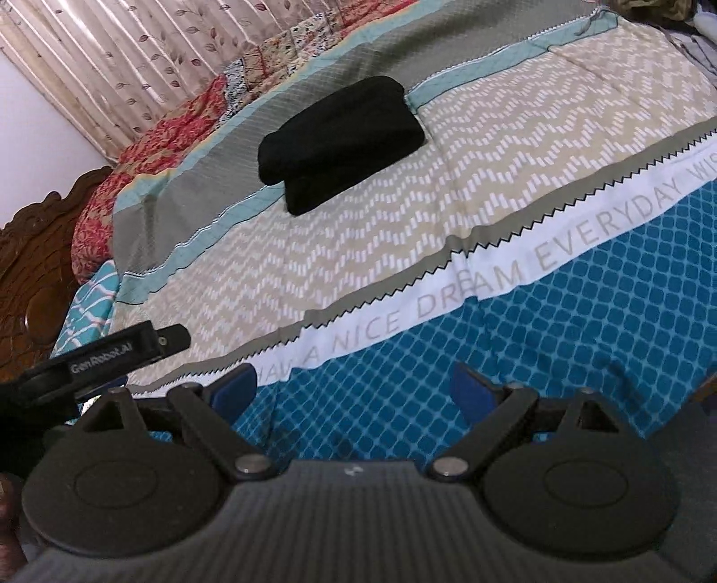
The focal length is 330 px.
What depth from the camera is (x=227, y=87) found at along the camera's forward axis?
2.867ft

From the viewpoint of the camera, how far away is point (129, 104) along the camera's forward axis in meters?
1.03

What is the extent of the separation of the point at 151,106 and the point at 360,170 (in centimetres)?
126.7

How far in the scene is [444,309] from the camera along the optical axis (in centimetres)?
21.1

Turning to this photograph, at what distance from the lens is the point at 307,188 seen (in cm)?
40.1

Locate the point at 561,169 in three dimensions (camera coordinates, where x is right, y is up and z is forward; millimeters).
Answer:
(159, 88, 208)

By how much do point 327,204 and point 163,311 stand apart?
356 millimetres

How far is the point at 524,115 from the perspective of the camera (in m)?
0.27

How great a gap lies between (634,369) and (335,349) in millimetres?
204

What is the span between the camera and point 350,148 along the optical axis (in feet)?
1.19

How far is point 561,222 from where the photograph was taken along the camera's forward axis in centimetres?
18.9

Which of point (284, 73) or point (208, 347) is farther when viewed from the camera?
point (284, 73)

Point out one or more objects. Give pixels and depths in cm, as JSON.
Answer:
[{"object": "bedspread", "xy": [537, 337], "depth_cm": 16.4}]

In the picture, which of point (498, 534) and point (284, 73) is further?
point (284, 73)

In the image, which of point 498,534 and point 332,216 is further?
point 332,216

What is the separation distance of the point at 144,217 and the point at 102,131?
84.0cm

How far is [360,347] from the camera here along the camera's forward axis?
0.24 meters

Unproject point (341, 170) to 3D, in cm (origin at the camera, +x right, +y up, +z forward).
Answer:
(-1.5, 13.6, 38.2)
